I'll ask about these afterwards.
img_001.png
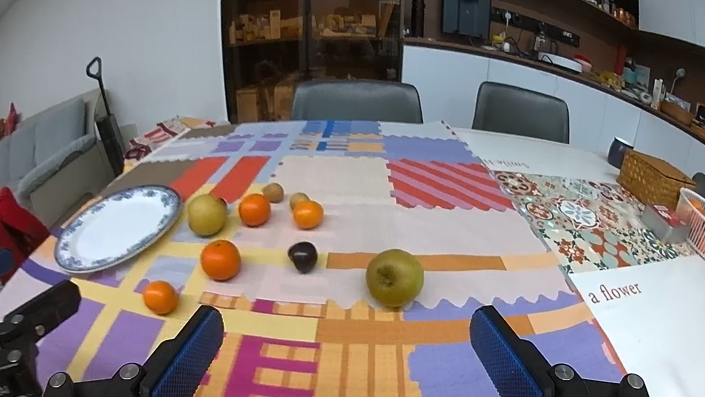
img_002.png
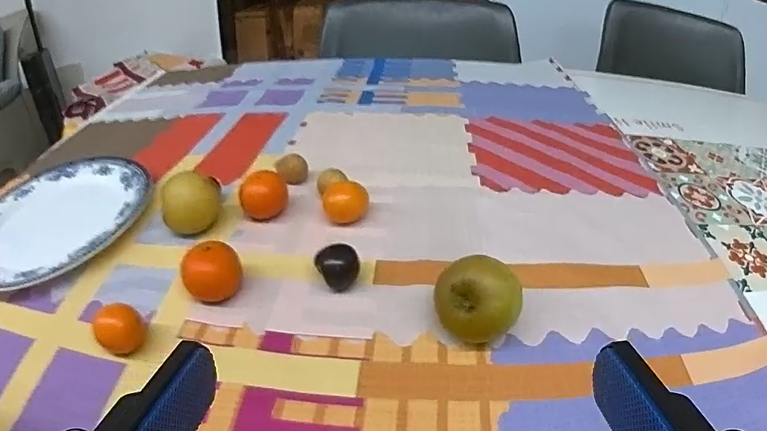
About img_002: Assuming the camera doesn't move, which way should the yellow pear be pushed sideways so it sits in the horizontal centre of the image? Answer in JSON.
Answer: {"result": "right"}
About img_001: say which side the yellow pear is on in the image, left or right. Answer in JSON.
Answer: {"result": "left"}
